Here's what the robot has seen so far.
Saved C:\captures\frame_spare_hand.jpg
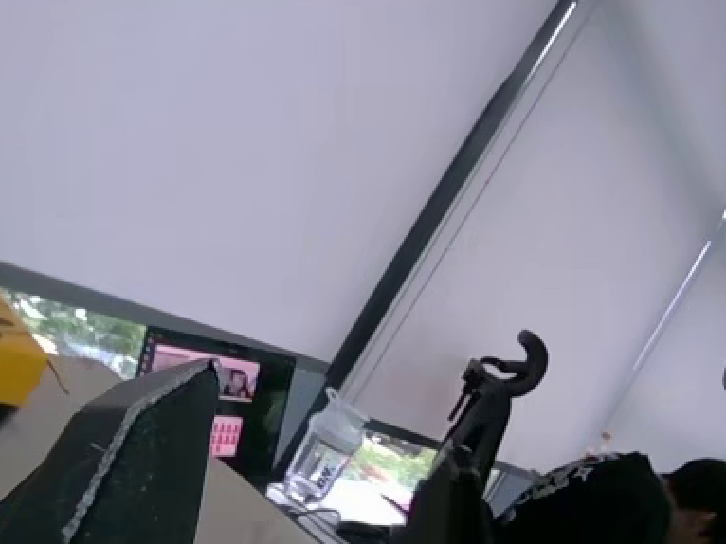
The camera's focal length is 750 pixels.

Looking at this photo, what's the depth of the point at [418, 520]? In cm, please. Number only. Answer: 16.6
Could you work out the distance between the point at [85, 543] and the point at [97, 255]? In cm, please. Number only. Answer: 94.2
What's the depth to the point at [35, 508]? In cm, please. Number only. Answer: 6.4
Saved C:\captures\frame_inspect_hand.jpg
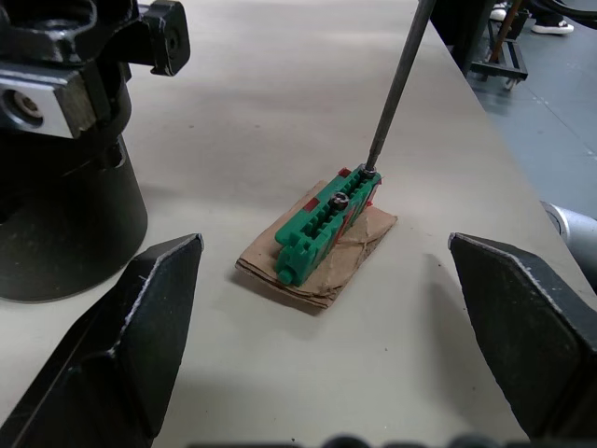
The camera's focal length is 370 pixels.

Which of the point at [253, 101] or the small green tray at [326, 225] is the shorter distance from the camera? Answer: small green tray at [326, 225]
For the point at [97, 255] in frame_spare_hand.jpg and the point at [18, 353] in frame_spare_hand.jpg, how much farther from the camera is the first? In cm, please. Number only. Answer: 45.3
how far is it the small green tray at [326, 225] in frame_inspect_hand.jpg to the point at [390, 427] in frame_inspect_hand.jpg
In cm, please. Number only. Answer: 5.0
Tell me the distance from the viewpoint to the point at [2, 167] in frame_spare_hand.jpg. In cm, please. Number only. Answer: 83.9
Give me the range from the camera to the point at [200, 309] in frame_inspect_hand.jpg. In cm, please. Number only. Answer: 9.5
